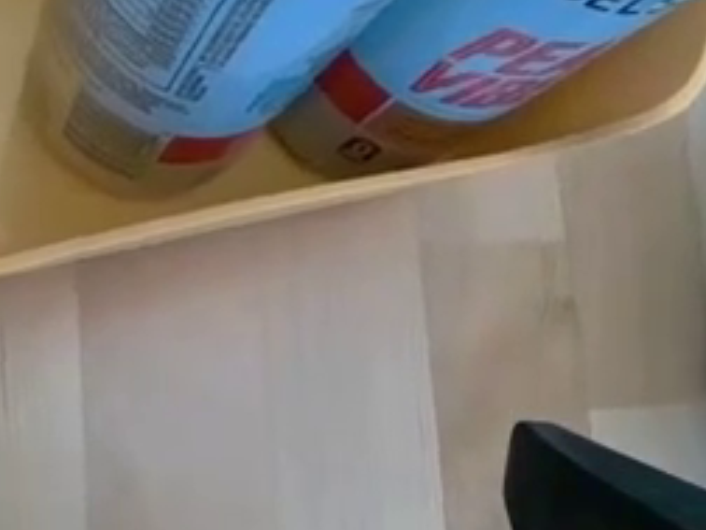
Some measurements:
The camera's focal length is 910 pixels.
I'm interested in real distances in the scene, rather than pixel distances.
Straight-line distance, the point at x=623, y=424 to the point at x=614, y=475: 18.1 centimetres.
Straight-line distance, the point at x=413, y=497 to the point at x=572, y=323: 7.0 centimetres.
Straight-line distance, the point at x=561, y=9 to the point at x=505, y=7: 0.9 centimetres.
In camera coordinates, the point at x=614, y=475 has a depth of 9.6 centimetres.
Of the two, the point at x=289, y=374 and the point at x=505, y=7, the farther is the point at x=289, y=374.
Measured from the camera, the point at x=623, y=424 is 26.9 centimetres away.
